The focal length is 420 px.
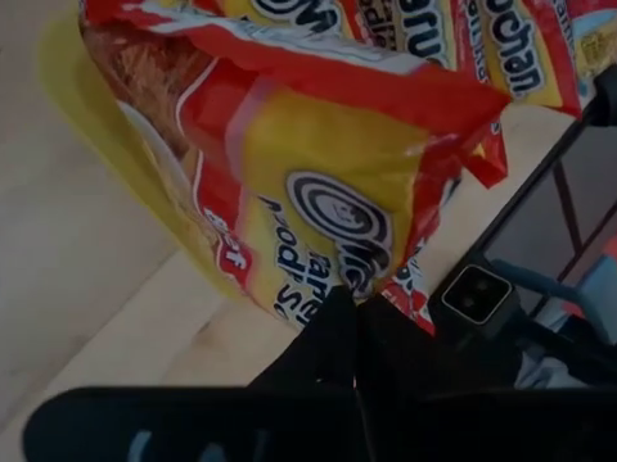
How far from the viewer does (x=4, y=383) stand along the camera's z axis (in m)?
0.212

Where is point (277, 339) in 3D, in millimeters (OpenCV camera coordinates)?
(-22, 77, 296)

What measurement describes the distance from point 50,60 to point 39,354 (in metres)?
0.145

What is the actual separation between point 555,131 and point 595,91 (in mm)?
62

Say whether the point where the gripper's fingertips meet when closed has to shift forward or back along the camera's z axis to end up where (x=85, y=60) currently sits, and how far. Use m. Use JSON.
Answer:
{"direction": "forward", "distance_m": 0.075}

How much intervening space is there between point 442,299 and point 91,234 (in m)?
0.261

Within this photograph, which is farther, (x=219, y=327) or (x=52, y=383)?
(x=219, y=327)

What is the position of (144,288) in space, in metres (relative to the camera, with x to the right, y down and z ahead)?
(-0.091, 0.032, 0.233)

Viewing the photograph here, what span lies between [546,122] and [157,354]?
14.38 inches

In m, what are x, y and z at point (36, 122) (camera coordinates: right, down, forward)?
(-0.118, -0.047, 0.183)

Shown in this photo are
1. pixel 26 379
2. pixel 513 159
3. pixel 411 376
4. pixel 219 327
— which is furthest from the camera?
pixel 513 159

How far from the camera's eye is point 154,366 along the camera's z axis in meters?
0.253

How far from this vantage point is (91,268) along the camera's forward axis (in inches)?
8.47

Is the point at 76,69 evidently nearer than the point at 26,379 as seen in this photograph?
Yes

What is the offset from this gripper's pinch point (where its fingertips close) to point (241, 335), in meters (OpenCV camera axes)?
(-0.058, 0.050, 0.169)

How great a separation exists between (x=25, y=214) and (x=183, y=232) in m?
0.074

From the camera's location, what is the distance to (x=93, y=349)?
230 mm

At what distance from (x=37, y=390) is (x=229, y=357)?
0.354ft

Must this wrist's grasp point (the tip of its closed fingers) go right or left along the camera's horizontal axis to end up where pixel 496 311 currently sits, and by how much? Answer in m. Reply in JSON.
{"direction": "right", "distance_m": 0.133}

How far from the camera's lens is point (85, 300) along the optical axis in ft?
0.719

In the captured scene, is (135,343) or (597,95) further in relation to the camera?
(597,95)

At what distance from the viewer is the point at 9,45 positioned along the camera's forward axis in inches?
6.69

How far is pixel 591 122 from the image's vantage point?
40.3cm

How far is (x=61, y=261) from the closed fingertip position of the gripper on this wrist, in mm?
166

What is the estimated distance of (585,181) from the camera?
2.009m

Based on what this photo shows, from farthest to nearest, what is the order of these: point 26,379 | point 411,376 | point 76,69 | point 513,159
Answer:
point 513,159, point 26,379, point 76,69, point 411,376

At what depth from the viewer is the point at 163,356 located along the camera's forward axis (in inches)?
9.98
